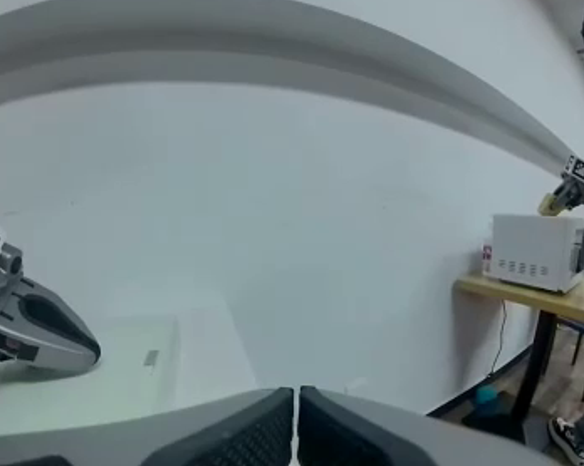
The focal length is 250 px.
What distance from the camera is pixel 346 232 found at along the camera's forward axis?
29.20 inches

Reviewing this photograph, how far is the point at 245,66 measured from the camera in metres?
0.635

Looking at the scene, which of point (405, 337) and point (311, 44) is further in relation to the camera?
point (405, 337)

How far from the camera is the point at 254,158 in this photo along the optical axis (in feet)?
2.130

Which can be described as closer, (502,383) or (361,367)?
(361,367)

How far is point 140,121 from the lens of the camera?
0.556 m

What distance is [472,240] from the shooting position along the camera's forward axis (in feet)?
3.135

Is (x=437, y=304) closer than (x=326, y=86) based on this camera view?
No

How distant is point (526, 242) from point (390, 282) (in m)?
0.514

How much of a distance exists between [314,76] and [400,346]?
95.3cm

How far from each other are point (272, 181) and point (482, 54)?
989 millimetres

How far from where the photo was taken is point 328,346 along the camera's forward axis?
0.729m

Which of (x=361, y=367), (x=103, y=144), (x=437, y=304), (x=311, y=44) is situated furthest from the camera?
(x=437, y=304)

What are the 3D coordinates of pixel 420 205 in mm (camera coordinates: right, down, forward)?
(452, -106, 840)

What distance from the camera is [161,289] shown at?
0.579 m

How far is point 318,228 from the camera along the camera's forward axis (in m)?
0.711

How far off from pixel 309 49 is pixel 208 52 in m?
0.292

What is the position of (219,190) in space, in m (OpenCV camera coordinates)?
(-0.181, -0.108, 0.622)

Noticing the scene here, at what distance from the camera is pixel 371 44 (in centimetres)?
65.9

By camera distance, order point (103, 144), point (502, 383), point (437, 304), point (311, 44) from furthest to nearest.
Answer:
point (502, 383), point (437, 304), point (311, 44), point (103, 144)

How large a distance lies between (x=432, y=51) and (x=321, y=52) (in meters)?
0.344

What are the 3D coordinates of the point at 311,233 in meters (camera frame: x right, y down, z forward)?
(0.054, 0.002, 0.705)

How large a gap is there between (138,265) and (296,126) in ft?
1.785
